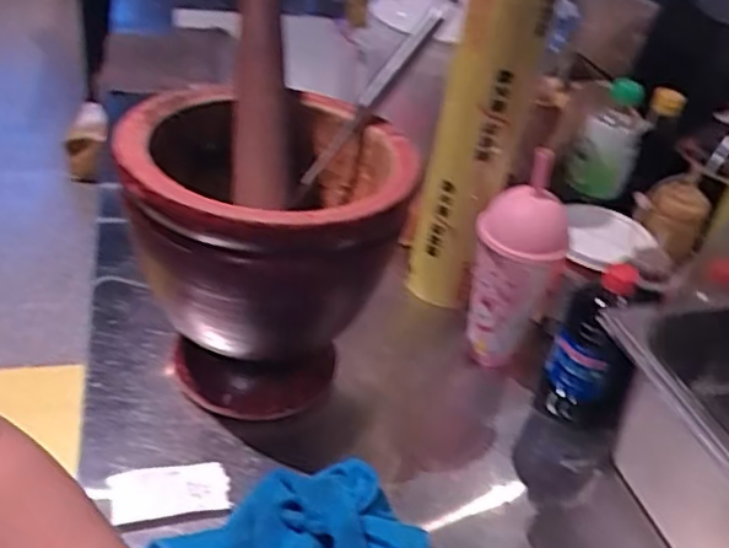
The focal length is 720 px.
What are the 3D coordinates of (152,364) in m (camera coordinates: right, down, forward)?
(-0.203, 0.086, 0.692)

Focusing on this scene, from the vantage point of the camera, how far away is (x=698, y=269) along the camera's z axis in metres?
0.662

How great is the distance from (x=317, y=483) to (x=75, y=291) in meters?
1.603

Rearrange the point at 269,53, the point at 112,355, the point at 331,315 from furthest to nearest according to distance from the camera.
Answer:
the point at 112,355
the point at 269,53
the point at 331,315

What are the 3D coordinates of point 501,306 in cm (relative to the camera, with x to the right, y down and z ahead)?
(13.3, 3.2, 70.4)

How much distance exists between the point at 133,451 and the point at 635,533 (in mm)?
432

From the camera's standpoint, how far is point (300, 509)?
0.555m

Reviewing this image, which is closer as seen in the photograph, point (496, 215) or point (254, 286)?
point (254, 286)

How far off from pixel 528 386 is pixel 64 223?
1.765 meters

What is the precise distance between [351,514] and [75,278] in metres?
1.664

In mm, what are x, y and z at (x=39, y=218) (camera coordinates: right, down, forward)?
(-961, -165, 2140)

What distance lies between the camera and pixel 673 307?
0.636m

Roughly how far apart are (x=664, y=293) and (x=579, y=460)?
17.5cm

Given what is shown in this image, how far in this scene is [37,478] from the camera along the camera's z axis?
1.153 feet

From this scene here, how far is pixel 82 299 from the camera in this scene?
6.482ft

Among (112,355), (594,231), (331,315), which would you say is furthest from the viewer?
(594,231)

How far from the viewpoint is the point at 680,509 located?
1.955ft

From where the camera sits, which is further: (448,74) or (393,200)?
(448,74)

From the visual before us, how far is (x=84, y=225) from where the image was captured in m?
2.129

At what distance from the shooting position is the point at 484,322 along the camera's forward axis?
0.730 meters

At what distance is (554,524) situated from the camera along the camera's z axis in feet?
2.078

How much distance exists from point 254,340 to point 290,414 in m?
0.097

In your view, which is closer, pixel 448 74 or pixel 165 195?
pixel 165 195
